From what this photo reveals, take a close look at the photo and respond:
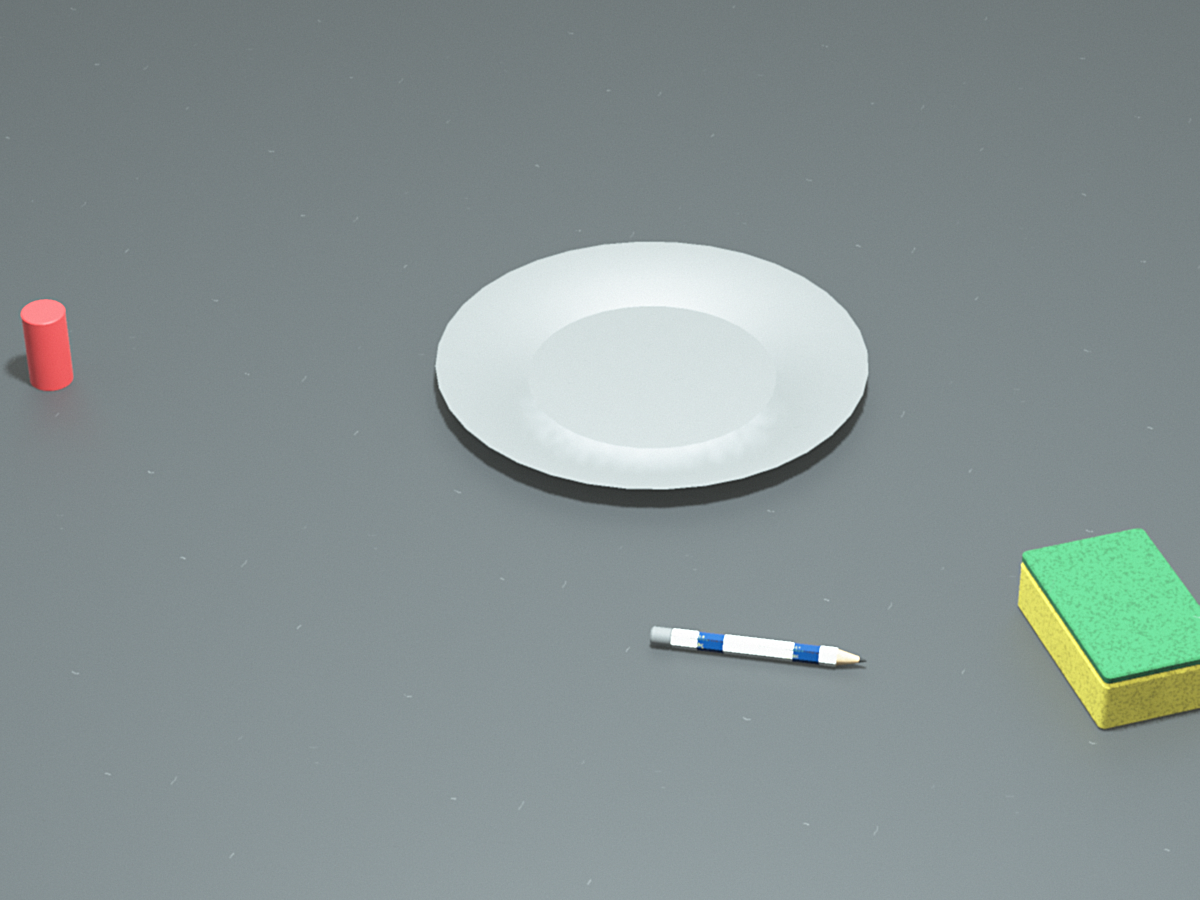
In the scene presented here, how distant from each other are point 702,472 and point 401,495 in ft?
0.58

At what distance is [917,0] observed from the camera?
7.783 ft

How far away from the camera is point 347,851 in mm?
1651

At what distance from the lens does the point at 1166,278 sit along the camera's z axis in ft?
6.80

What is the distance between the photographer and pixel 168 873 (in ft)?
5.38

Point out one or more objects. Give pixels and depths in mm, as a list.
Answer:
- sponge (1116,625): 1732 mm
- cylinder (47,345): 1960 mm

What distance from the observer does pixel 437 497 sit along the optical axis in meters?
1.89

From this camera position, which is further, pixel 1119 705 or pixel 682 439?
pixel 682 439

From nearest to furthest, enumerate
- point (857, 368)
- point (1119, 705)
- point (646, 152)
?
point (1119, 705) → point (857, 368) → point (646, 152)

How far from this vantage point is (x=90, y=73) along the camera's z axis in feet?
7.53

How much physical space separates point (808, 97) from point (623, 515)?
496 millimetres

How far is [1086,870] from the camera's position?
1635 millimetres

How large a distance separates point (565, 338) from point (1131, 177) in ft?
1.40

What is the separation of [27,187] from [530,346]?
0.40 metres

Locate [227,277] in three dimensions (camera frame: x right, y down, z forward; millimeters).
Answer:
(-240, -111, 2081)

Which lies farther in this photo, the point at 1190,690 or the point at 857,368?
the point at 857,368

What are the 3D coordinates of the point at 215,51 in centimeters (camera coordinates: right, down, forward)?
(-27.6, -28.6, 231.9)

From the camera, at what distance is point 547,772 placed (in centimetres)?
169.8
